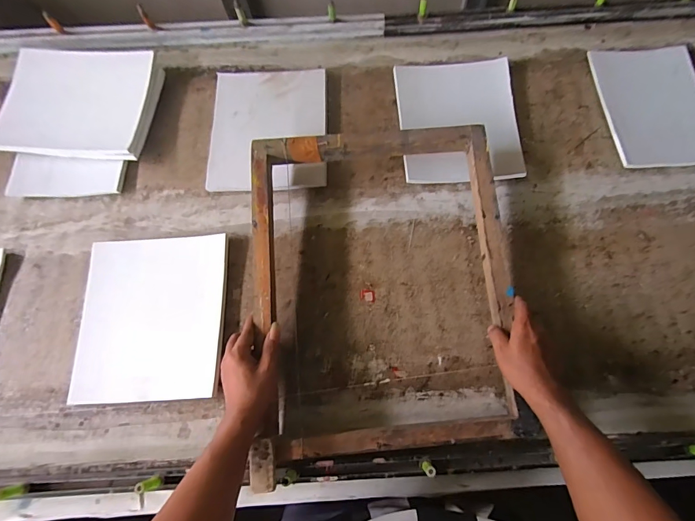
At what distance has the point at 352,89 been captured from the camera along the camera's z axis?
2.562ft

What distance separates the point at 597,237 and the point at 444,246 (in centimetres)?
26.6

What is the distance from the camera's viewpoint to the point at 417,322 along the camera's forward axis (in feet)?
2.050

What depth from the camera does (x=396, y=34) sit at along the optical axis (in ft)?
2.628

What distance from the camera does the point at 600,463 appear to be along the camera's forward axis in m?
0.384

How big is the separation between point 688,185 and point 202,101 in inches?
36.21

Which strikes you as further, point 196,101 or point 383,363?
point 196,101

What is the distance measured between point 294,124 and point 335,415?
53.1 centimetres

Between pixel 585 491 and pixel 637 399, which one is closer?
pixel 585 491

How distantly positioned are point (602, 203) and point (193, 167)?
0.746 meters

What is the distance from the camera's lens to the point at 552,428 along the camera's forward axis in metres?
0.438

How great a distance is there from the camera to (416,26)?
2.586ft

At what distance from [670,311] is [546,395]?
0.318 meters

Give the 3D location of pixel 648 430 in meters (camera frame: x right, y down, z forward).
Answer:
(0.454, 0.256, 0.542)

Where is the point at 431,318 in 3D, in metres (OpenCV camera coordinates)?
(0.142, 0.096, 0.626)

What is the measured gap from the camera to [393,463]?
0.532 meters

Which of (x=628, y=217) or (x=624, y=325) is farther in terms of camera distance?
(x=628, y=217)

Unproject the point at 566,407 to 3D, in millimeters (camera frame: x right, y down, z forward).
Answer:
(264, 176, 440)

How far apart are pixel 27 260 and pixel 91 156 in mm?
212

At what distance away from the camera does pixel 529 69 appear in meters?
0.754

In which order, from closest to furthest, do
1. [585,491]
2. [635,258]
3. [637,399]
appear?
1. [585,491]
2. [637,399]
3. [635,258]

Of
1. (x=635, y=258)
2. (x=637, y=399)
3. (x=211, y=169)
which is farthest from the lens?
(x=211, y=169)

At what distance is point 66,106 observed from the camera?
75.4 cm
